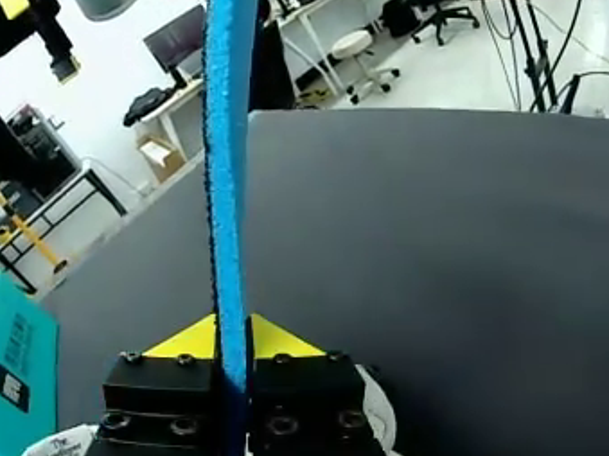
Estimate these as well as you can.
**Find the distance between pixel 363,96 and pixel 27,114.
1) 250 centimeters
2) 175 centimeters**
1) 250 centimeters

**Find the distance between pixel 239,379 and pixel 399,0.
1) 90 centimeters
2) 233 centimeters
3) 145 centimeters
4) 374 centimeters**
4) 374 centimeters

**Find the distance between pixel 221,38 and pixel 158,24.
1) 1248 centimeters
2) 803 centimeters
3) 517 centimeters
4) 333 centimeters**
4) 333 centimeters

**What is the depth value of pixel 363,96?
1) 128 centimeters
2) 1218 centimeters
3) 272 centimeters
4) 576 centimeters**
3) 272 centimeters

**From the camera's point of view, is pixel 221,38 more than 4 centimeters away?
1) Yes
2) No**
1) Yes

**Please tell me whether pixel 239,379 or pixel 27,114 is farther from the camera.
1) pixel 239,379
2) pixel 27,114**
2) pixel 27,114

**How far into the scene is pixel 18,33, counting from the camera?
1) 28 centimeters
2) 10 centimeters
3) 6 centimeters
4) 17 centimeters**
1) 28 centimeters

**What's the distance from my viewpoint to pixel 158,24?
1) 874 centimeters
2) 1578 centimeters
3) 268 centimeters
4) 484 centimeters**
3) 268 centimeters

